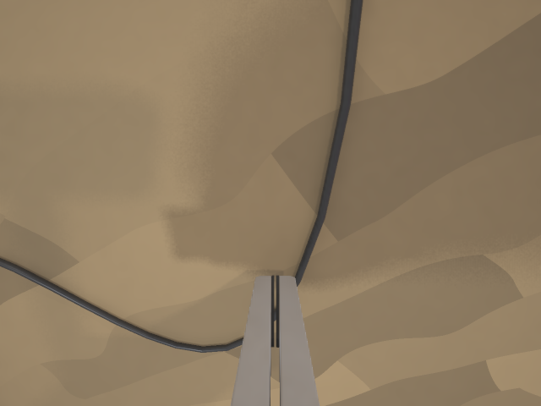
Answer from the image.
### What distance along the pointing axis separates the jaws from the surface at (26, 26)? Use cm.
Estimated 1.0 cm.

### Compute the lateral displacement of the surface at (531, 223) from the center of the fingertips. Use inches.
About 3.8 in to the right, I think.

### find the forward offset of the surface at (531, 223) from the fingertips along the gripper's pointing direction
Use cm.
The surface at (531, 223): 0.7 cm.

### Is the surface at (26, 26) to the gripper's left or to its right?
Left!

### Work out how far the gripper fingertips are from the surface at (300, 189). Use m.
0.041 m away.

